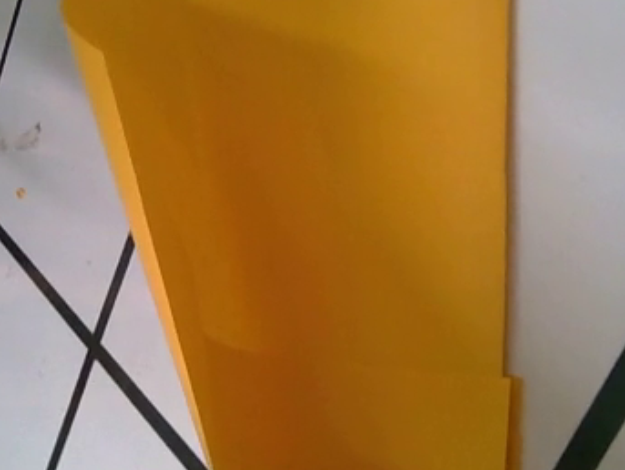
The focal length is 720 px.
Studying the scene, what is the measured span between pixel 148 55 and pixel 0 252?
95 millimetres

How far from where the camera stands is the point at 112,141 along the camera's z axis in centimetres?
16.3

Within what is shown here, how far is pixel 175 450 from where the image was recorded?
135 mm

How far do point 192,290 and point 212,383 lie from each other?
17 millimetres

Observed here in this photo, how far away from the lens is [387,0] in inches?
4.33

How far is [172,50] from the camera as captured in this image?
0.452 ft

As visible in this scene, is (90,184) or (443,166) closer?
(443,166)

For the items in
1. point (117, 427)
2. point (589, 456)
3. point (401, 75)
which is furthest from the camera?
point (117, 427)

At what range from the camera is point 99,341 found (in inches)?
6.24

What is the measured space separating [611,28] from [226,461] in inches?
3.07

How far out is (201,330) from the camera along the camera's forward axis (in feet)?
0.39

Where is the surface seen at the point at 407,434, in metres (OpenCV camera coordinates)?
(0.013, 0.027, 0.099)

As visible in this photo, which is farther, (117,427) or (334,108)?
(117,427)

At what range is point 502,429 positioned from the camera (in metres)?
0.09

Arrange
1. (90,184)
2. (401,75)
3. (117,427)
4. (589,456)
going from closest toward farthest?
(589,456), (401,75), (117,427), (90,184)

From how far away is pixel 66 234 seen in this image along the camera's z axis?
175mm

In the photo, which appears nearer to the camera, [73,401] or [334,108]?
[334,108]

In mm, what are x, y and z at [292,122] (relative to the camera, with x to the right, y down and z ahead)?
(-4, -18, 120)

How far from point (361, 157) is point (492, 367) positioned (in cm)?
3.6

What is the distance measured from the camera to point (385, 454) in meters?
0.10

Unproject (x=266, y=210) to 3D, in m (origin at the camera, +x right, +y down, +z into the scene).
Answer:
(-0.008, -0.004, 0.121)

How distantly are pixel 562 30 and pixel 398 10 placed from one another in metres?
0.02

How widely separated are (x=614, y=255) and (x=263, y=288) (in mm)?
53
